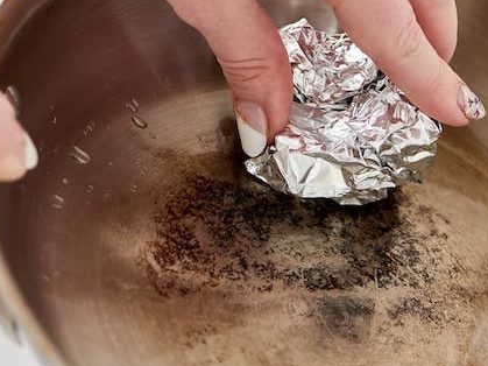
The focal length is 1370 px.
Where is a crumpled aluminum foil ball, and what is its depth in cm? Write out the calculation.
Position in the image: (342, 126)
Edge pixels: (287, 26), (384, 196)
Apparent size = sqrt((384 - 287)^2 + (196 - 26)^2) = 196 px
Real size ≈ 6.2 cm
Distance = focal length * real size / apparent size = 1370 * 6.2 / 196 = 43.3 cm
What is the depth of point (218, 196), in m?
0.430
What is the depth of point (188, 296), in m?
0.403
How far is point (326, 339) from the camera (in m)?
0.404
